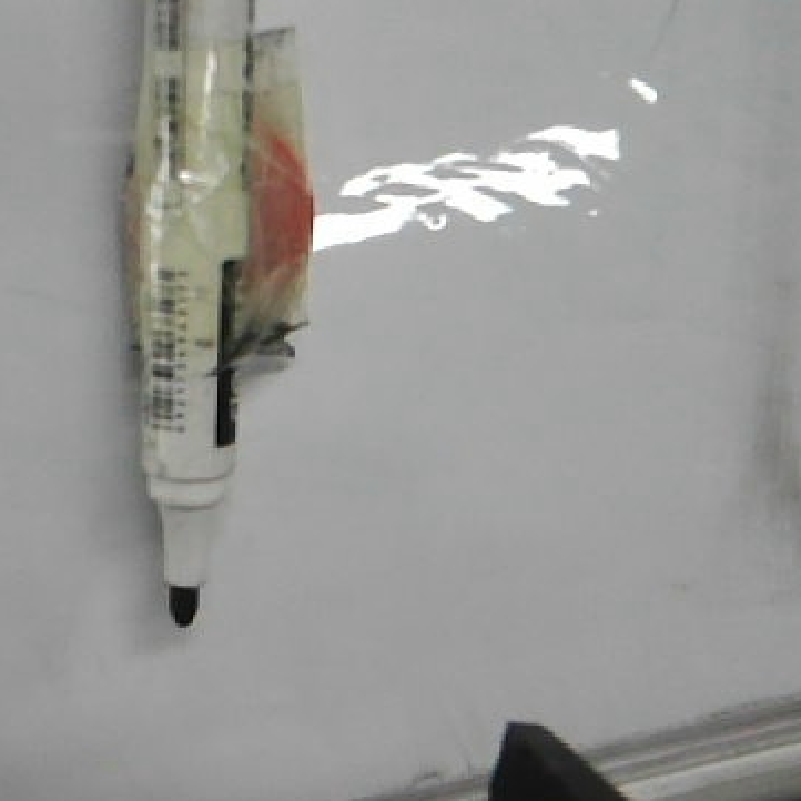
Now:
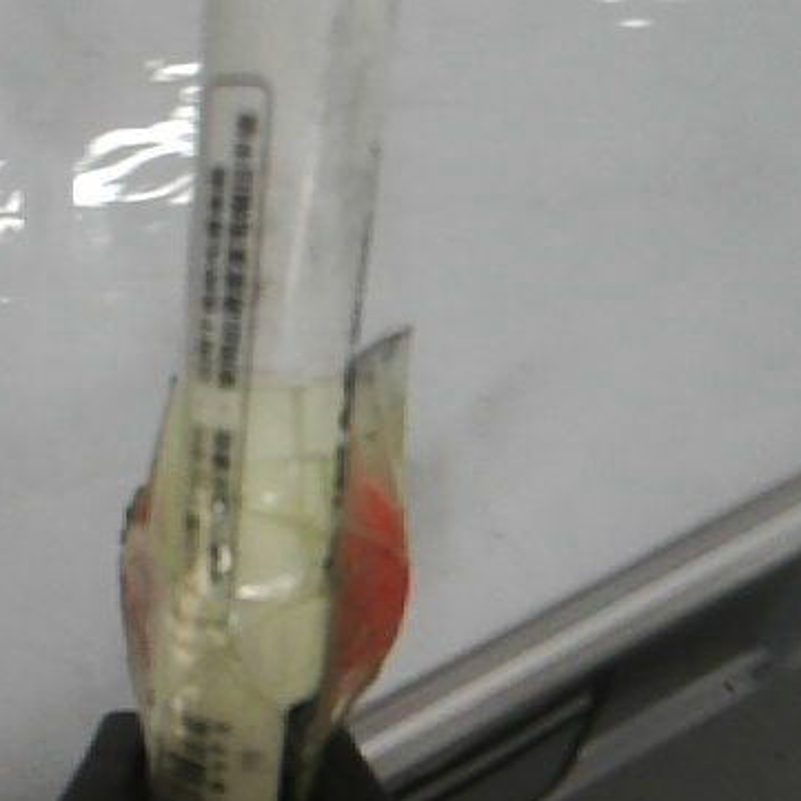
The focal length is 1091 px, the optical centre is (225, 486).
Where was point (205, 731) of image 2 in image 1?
moved
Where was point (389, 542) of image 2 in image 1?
moved
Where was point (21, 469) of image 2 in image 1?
[570, 291]
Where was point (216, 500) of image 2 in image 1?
moved
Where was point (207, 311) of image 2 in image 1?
moved
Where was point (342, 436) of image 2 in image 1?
moved
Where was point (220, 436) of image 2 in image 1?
moved
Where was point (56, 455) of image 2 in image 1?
[612, 286]
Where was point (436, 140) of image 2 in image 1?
out of view
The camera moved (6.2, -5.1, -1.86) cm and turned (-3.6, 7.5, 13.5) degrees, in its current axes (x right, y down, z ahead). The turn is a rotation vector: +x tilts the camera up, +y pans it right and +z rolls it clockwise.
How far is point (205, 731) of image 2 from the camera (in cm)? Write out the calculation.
In image 1: it moved, so can't triangulate
Depth ≈ 9.1 cm
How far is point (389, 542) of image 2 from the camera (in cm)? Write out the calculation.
In image 1: it moved, so can't triangulate
Depth ≈ 10.0 cm
